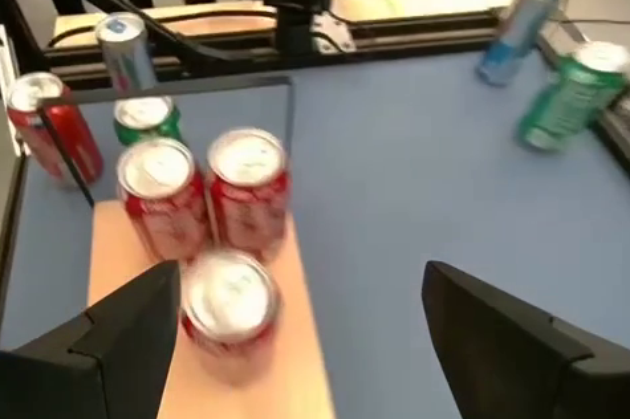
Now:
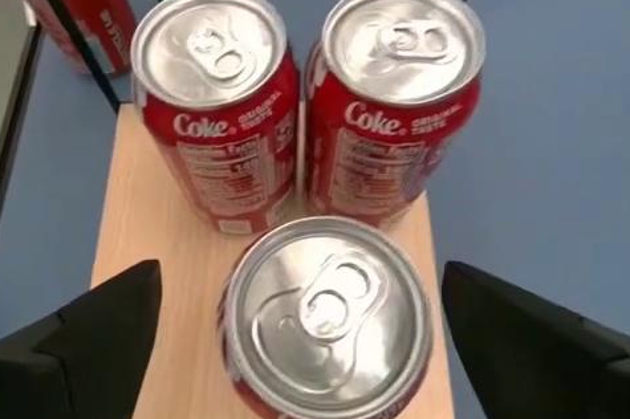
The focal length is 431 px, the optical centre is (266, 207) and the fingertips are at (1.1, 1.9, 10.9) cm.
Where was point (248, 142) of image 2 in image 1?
[181, 213]
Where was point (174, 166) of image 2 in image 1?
[141, 230]
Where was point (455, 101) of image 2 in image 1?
[276, 181]
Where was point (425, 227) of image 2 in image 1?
[295, 253]
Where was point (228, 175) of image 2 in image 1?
[173, 232]
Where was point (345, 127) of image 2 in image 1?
[228, 200]
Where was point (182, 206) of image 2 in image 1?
[142, 257]
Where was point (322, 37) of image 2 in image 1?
[209, 158]
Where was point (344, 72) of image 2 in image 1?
[222, 173]
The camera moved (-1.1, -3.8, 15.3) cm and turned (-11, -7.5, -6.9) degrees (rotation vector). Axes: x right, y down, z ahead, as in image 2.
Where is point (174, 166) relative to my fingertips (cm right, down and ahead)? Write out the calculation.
Match in image 1: (141, 230)
Lens distortion: small
With the camera's turn undone = (141, 230) rotated by (11, 7.5, 6.9) degrees = (202, 136)
Disparity in y = 136 - 166 = -30 px
Pixels from centre = 136 - 207 = -71 px
Depth = (focal length · move down - pixels from centre · move ahead) / disparity = (431 · (-3.8) - (-71) · 15.3) / (-30) = (-1637.8 - (-1086.3)) / (-30) = -551.5 / (-30) = 18.4 cm
Right of the camera = (x - centre x) · depth / focal length = (174 - 266) · 18.4 / 431 = -3.9 cm
Down from the camera = (y - centre y) · depth / focal length = (166 - 207) · 18.4 / 431 = -1.8 cm
Offset = (right, down, depth) - fingertips = (-3.9, -1.8, 18.4) - (1.1, 1.9, 10.9) = (-5.0, -3.7, 7.5) cm
Is that point where the fingertips would close? no
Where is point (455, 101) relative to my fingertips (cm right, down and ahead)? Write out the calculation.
Match in image 1: (276, 181)
Lens distortion: small
With the camera's turn undone = (276, 181) rotated by (11, 7.5, 6.9) degrees = (343, 100)
Disparity in x = 343 - 455 = -112 px
Pixels from centre = 343 - 266 = 77 px
Depth = (focal length · move right - pixels from centre · move ahead) / disparity = (431 · (-1.1) - 77 · 15.3) / (-112) = (-474.1 - 1178.1) / (-112) = -1652.2 / (-112) = 14.8 cm
Right of the camera = (x - centre x) · depth / focal length = (455 - 266) · 14.8 / 431 = 6.5 cm
Down from the camera = (y - centre y) · depth / focal length = (101 - 207) · 14.8 / 431 = -3.6 cm
Offset = (right, down, depth) - fingertips = (6.5, -3.6, 14.8) - (1.1, 1.9, 10.9) = (5.4, -5.5, 3.9) cm
Is that point where the fingertips would close? no
